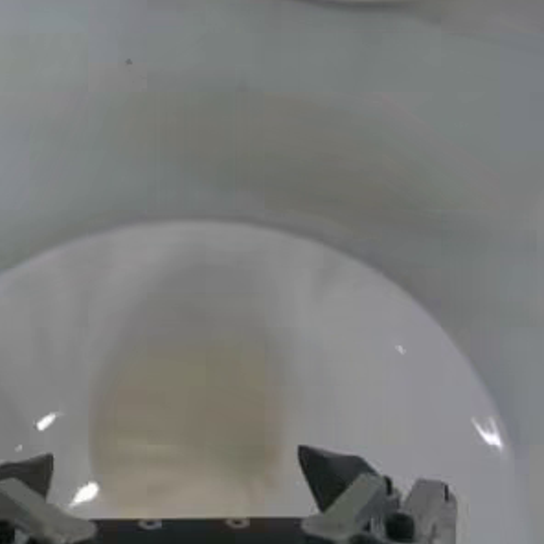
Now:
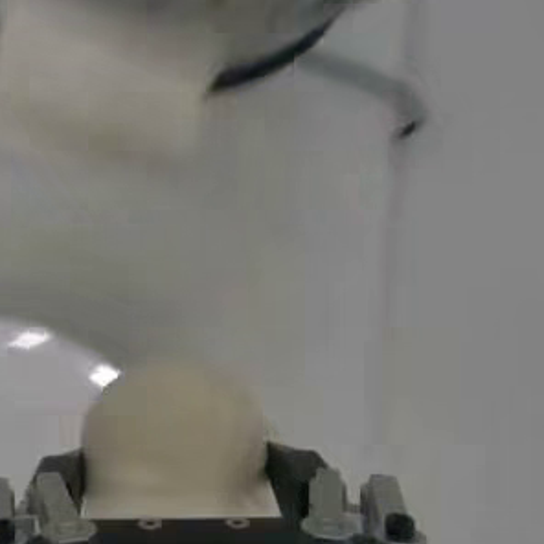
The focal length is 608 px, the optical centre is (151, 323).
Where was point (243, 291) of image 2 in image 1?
out of view
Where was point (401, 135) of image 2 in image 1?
out of view
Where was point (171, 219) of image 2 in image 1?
[478, 90]
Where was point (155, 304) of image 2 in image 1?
[457, 214]
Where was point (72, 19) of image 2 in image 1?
out of view
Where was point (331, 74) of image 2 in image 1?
out of view
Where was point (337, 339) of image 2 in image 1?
out of view
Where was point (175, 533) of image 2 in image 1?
on the gripper
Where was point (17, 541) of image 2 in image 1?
on the gripper
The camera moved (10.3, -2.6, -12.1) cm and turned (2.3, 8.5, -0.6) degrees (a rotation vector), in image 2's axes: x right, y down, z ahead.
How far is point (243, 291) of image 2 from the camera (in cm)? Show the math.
Match in image 1: out of view, so can't triangulate
Depth ≈ 46.6 cm
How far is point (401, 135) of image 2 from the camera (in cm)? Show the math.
Match in image 1: out of view, so can't triangulate
Depth ≈ 52.8 cm
